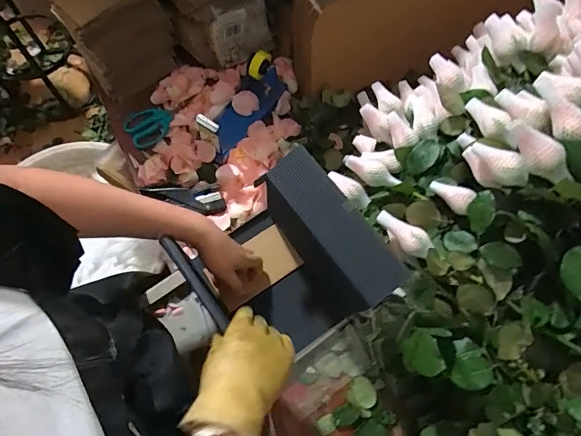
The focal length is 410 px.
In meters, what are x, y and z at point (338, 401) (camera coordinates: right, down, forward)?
(0.071, 0.273, 0.632)

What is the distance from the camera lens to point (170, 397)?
18.03 inches

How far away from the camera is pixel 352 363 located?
644mm

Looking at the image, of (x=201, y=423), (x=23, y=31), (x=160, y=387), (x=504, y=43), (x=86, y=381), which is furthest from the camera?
(x=23, y=31)

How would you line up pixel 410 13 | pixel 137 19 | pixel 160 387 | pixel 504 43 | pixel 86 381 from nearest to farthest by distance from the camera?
pixel 86 381, pixel 160 387, pixel 504 43, pixel 137 19, pixel 410 13

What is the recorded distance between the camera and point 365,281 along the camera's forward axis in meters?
0.597

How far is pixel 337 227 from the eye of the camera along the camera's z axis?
593 millimetres

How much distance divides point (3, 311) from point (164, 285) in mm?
419

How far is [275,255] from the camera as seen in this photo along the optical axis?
684mm

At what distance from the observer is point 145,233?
517mm

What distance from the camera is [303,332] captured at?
63.0 centimetres

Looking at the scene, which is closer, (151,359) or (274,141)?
(151,359)

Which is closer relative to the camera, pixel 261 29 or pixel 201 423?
pixel 201 423

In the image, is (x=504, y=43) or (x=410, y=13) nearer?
(x=504, y=43)

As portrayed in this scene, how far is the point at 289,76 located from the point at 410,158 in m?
0.338

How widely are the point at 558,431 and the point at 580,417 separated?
11.7 cm

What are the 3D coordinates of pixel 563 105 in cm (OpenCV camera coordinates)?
(28.6, -11.8, 44.7)

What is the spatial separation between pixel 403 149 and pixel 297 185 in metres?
0.162

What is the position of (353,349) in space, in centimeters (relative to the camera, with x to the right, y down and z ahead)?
(9.6, 20.0, 64.6)

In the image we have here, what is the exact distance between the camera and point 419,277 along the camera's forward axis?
1.754 ft

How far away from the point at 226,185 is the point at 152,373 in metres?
0.353

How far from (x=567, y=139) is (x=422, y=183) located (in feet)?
0.602

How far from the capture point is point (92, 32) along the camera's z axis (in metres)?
0.636
